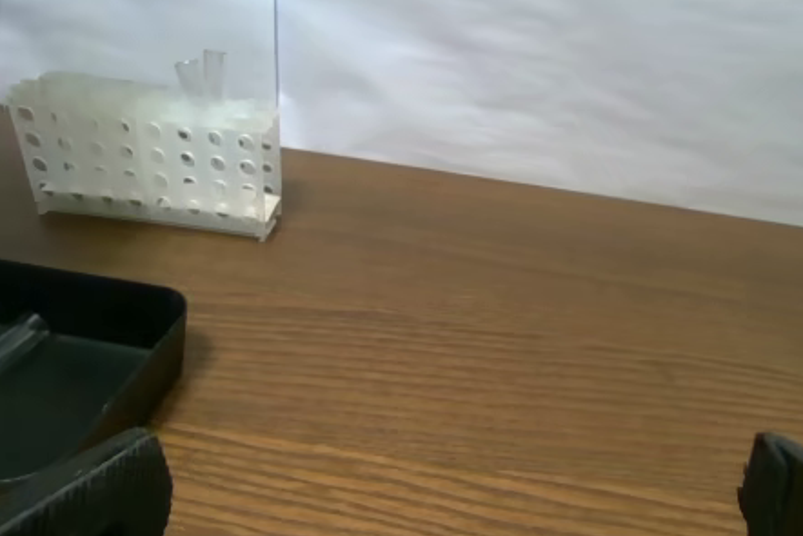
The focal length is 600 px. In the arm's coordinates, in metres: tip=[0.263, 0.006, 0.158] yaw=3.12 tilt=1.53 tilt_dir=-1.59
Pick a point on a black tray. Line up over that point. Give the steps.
Black tray: at (29, 351)
Where the gripper would land: below the image
Gap right in the image ≈ -0.225 m
Gap up in the image ≈ 0.192 m
Image right, in the arm's axes = (cos(yaw), sin(yaw)) = (cos(3.12), sin(3.12)) = (-1.000, 0.022)
Image up, in the arm's axes = (-sin(yaw), cos(yaw)) = (-0.022, -1.000)
Move = gap right × image right + gap up × image up = -0.225 × (-1.000, 0.022) + 0.192 × (-0.022, -1.000) = (0.221, -0.197) m
Goal = tip + move = (0.263, 0.006) + (0.221, -0.197) = (0.484, -0.191) m
Distance to move = √(0.221² + (-0.197)²) = 0.296 m
Lined up before moving (within 0.02 m)? 0.296 ≥ 0.02, so no
